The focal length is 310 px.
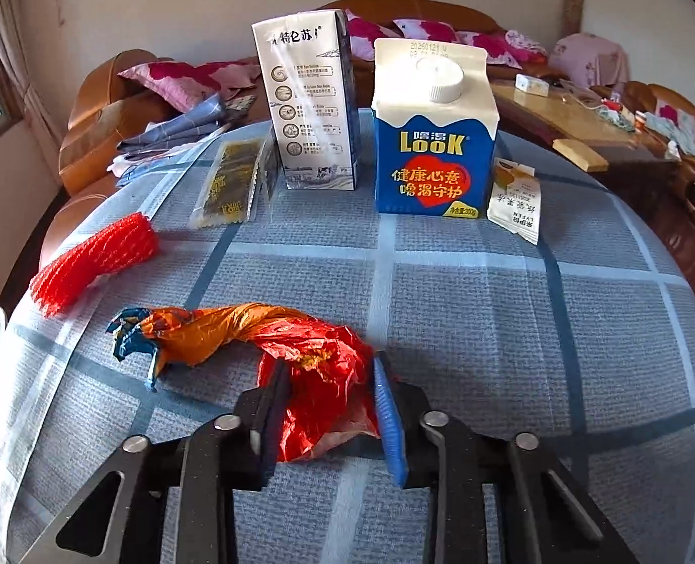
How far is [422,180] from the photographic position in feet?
0.598

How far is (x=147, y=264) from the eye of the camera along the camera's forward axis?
0.187 metres

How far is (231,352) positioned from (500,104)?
3.794 feet

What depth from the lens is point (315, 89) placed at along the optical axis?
0.545ft

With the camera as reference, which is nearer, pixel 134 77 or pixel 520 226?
pixel 520 226

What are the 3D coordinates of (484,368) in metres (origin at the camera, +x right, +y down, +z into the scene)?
(0.063, 0.039, 0.129)

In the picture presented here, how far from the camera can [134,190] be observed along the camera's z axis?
0.246 m

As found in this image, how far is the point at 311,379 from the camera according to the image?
108 mm

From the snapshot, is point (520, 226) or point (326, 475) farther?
point (520, 226)

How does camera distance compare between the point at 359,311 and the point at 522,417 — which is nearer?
the point at 522,417

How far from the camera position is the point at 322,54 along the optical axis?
0.485 feet

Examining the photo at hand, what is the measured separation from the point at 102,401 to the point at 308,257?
0.489 ft

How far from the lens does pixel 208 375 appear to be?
13.4 centimetres

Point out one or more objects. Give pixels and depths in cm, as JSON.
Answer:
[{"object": "coffee table", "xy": [562, 117], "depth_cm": 82.7}, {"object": "blue LOOK carton", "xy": [434, 142], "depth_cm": 16.2}, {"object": "white-blue milk carton", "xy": [313, 102], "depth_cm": 17.3}, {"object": "small white sachet", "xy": [517, 200], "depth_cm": 18.1}]

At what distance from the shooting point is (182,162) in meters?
0.266

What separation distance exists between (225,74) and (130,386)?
1722 mm

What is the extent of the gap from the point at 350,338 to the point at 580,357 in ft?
0.397

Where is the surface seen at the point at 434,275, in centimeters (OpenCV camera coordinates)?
(4.8, -0.4, 16.5)
